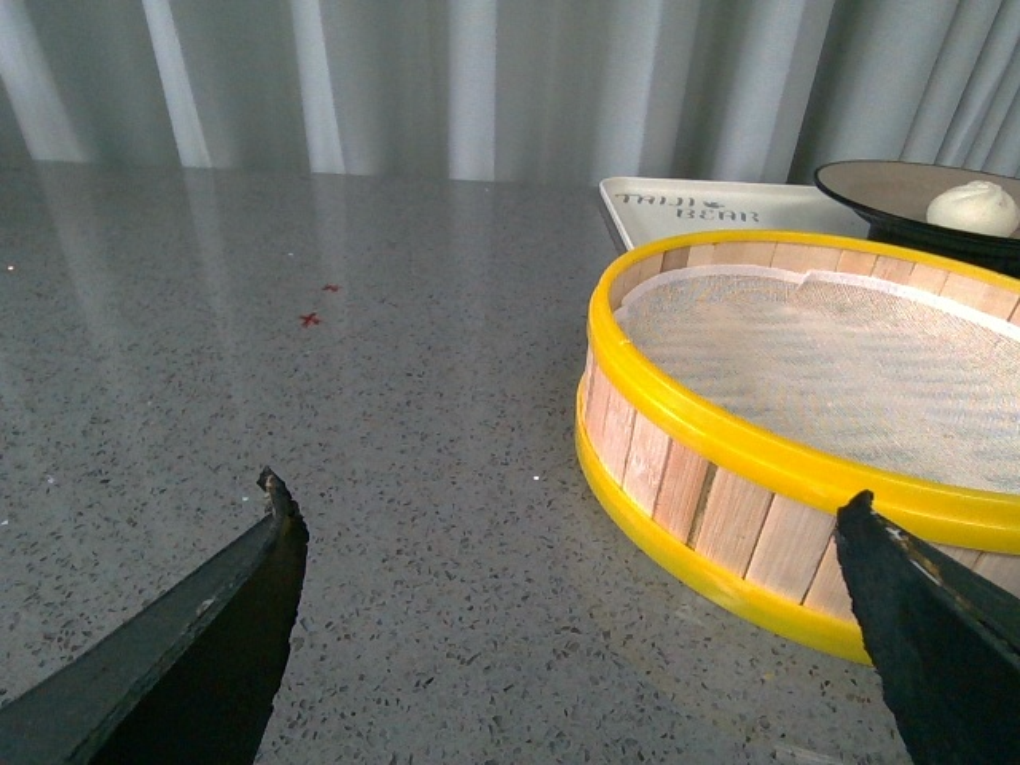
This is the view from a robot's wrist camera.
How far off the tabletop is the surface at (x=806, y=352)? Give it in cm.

Measured up from the tabletop, the surface at (x=806, y=352) is at 2.8 cm.

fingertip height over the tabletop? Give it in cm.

The tool tip's height over the tabletop is 9.9 cm.

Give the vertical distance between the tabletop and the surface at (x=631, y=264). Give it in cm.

The surface at (x=631, y=264) is 6.4 cm above the tabletop.

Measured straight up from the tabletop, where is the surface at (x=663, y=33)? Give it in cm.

Relative to the tabletop, the height of the surface at (x=663, y=33) is 14.5 cm.

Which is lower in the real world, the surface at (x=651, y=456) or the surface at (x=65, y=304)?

The one that's lower is the surface at (x=65, y=304).

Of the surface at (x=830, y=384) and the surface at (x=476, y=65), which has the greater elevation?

Of the surface at (x=830, y=384) and the surface at (x=476, y=65), the surface at (x=476, y=65) is higher.

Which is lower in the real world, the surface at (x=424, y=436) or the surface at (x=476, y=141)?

Of the surface at (x=424, y=436) and the surface at (x=476, y=141), the surface at (x=424, y=436) is lower.

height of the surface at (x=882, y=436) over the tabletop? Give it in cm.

Measured up from the tabletop, the surface at (x=882, y=436) is at 2.7 cm.

